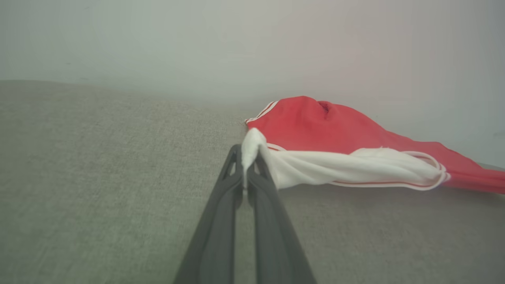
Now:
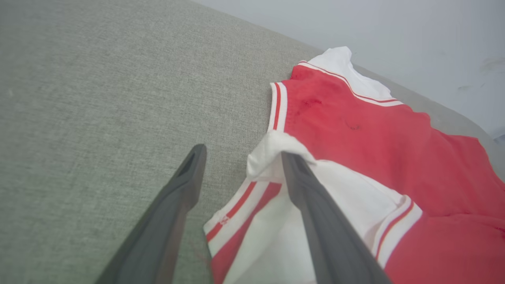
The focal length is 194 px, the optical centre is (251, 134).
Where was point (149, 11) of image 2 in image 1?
[154, 164]
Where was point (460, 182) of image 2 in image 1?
out of view
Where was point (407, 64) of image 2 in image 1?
[458, 136]
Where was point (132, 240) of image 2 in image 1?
on the gripper
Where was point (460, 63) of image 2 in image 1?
out of view
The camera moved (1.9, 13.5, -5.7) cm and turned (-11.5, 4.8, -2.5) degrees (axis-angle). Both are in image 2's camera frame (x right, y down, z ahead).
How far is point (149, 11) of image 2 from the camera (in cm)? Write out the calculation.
Match in image 1: (154, 164)
Lens distortion: small
Corrected for the turn = (154, 164) rotated by (11.5, -4.8, 2.5) degrees = (133, 121)
Shift in y = 121 − 11 = 110 px
Pixels from centre = 121 − 134 = -13 px
Depth = (focal length × move down − pixels from centre × move ahead) / shift = (194 × 13.5 − (-13) × (-5.7)) / 110 = (2619 − 74.1) / 110 = 2544.9 / 110 = 23.1 cm
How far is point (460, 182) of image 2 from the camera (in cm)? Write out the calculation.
Match in image 1: out of view, so can't triangulate
Depth by eye ≈ 23.4 cm
